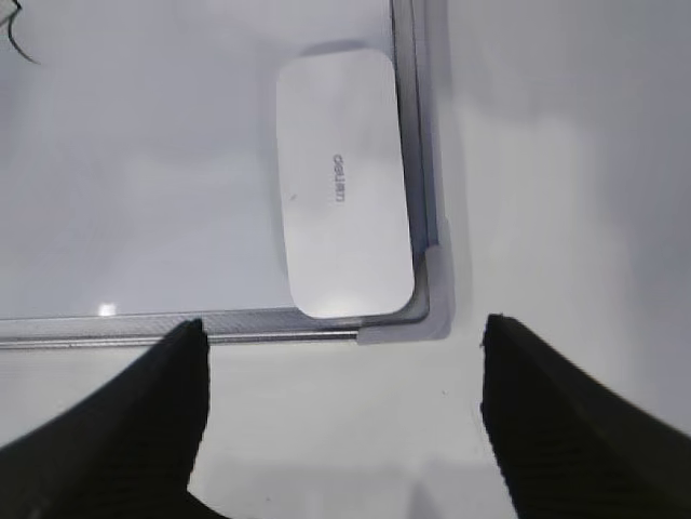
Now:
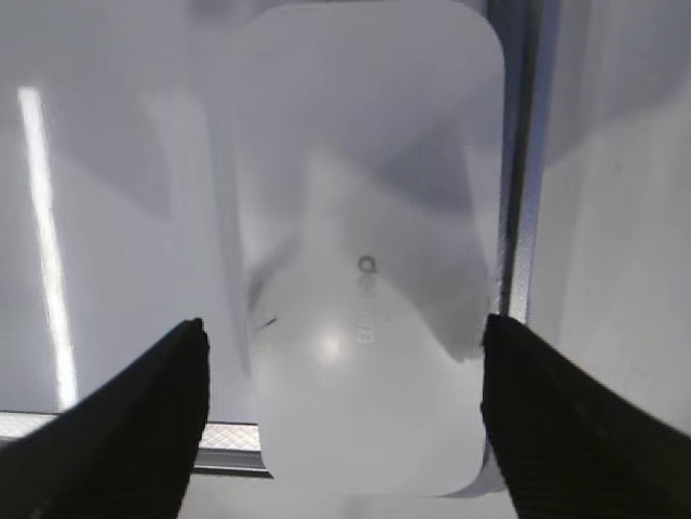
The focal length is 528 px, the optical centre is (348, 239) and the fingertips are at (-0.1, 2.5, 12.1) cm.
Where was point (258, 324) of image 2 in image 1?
[287, 199]
